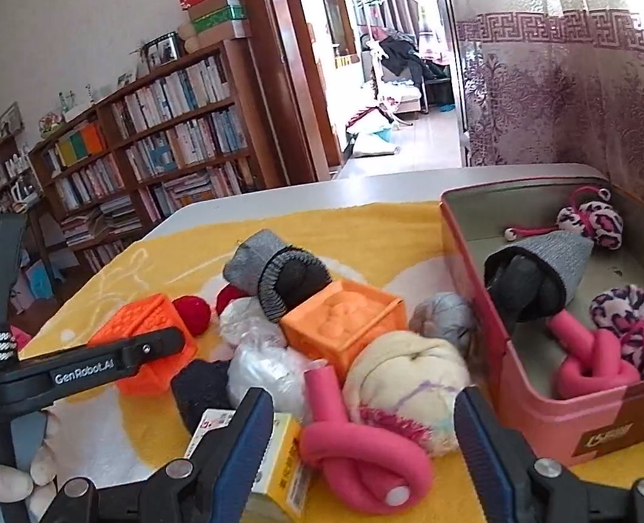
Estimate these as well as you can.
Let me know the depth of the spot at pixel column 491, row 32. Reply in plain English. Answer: Seen from the camera, the spot at pixel column 491, row 32 lies at a depth of 44.7 cm.
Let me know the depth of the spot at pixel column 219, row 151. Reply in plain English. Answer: Seen from the camera, the spot at pixel column 219, row 151 lies at a depth of 168.6 cm.
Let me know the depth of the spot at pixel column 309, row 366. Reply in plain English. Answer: Seen from the camera, the spot at pixel column 309, row 366 lies at a depth of 18.9 cm.
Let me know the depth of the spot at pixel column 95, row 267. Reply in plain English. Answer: Seen from the camera, the spot at pixel column 95, row 267 lies at a depth of 227.7 cm.
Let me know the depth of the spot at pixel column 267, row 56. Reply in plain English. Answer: Seen from the camera, the spot at pixel column 267, row 56 lies at a depth of 152.8 cm.
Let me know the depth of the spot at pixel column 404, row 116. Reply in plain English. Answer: Seen from the camera, the spot at pixel column 404, row 116 lies at a depth of 416.0 cm.
